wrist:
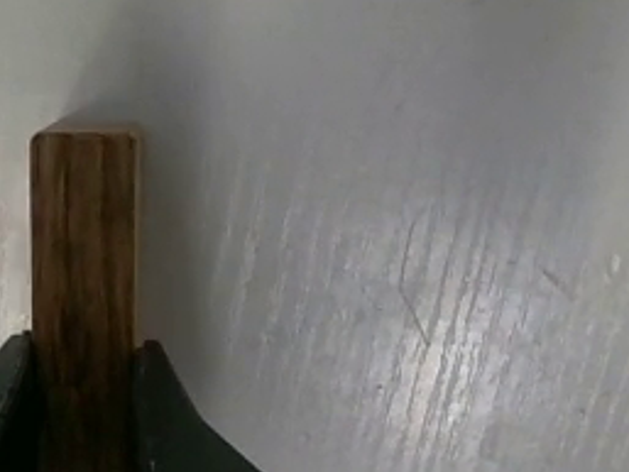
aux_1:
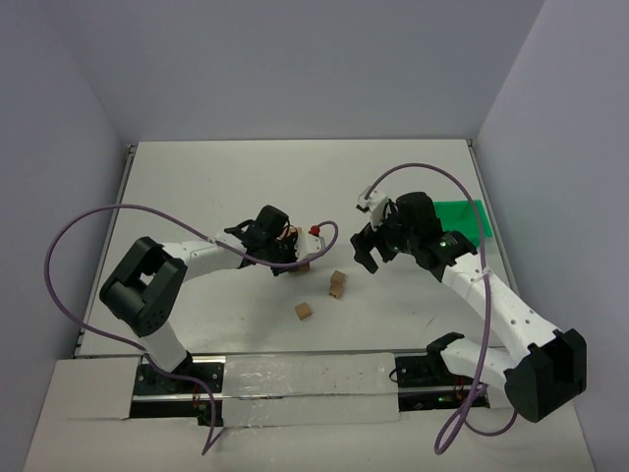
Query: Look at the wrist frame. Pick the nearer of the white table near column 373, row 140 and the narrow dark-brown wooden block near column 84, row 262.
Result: the narrow dark-brown wooden block
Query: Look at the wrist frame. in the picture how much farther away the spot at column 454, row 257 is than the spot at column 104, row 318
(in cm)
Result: 2.8 centimetres
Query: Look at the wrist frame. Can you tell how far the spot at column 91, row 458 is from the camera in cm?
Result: 14.0 centimetres
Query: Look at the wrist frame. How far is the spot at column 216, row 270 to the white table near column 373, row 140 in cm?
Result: 3.4 centimetres
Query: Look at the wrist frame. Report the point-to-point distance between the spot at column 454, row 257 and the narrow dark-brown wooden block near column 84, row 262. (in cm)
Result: 6.3 centimetres
